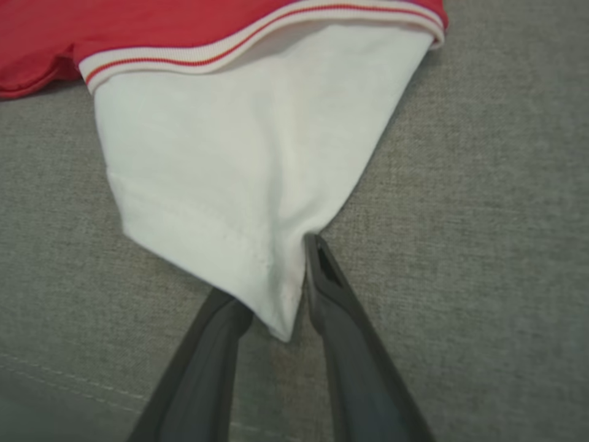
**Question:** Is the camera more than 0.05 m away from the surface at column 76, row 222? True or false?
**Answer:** True.

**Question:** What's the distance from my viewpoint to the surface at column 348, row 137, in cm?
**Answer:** 10.3 cm.

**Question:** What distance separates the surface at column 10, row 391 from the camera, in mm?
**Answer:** 98 mm.

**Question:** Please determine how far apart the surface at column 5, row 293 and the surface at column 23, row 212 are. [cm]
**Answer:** 3.4 cm.

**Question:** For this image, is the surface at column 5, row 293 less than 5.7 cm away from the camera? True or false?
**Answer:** False.

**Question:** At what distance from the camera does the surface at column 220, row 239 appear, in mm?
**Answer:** 89 mm.

